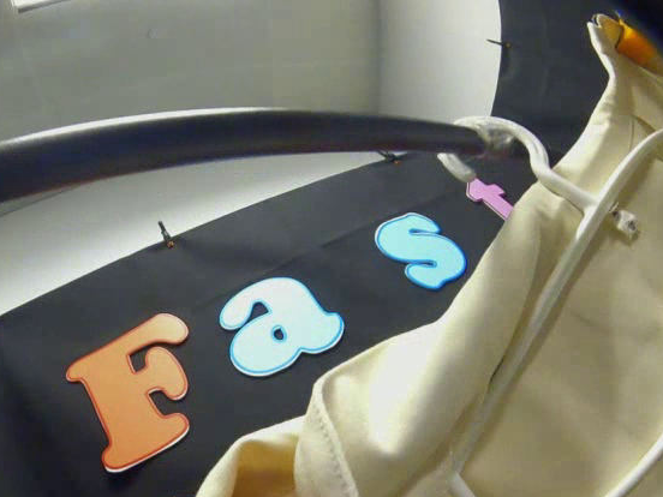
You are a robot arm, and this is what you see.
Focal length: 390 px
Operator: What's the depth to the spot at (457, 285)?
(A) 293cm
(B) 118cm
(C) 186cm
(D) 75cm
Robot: (D)
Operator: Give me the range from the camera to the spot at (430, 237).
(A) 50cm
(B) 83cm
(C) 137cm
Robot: (B)
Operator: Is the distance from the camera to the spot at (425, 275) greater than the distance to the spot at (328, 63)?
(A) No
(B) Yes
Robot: (A)
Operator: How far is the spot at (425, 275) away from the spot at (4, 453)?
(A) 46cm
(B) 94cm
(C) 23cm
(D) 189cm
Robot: (B)
